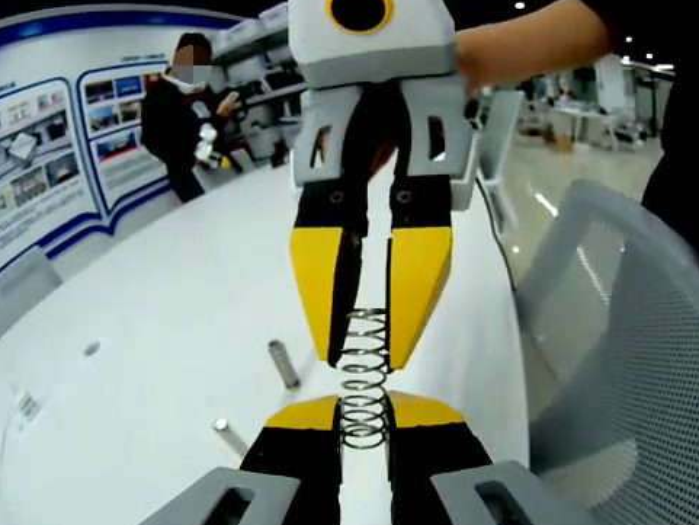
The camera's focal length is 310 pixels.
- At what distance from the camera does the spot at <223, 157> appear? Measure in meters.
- The depth is 1.427 m.
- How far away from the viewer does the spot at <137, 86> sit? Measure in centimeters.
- Roughly 176.3 cm.
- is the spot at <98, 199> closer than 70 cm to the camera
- no
